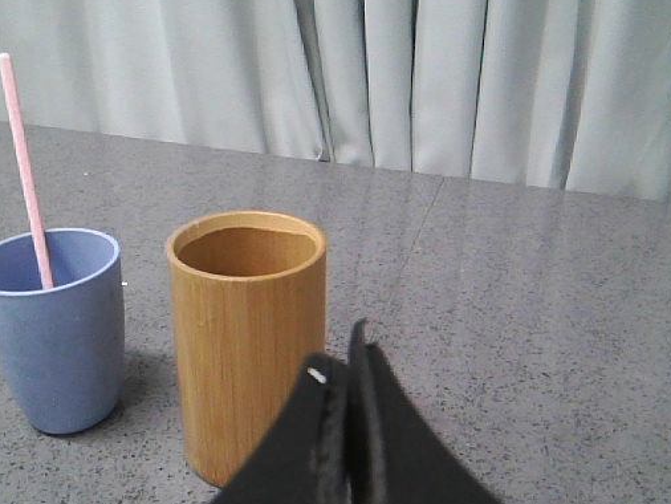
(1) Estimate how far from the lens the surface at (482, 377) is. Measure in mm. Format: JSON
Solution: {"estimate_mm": 449}
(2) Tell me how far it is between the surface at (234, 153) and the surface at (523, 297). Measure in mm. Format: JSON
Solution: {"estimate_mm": 453}
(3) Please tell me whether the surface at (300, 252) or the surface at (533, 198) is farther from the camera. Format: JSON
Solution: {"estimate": "surface at (533, 198)"}
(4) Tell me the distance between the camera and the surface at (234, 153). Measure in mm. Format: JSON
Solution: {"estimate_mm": 851}
